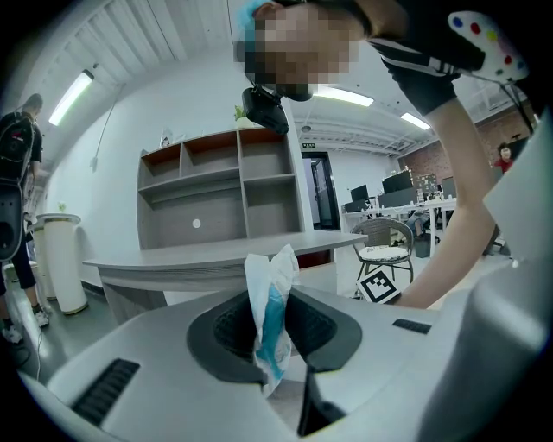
Operator: In this image, which is closer: the spot at pixel (331, 201) or the spot at pixel (388, 258)? Reply in plain English.
Robot: The spot at pixel (388, 258) sits closer.
Operator: which one closer to camera, the spot at pixel (323, 184) or the spot at pixel (289, 141)? Reply in plain English.
Robot: It looks like the spot at pixel (289, 141) is nearer.
Operator: Straight-line distance, the spot at pixel (289, 141) to the spot at pixel (323, 184)? Reply in plain English.
Robot: About 3.52m.
Operator: Order the spot at pixel (304, 121) and the spot at pixel (158, 201) by distance to the camera: which is closest? Reply in plain English.
Robot: Closer: the spot at pixel (158, 201)
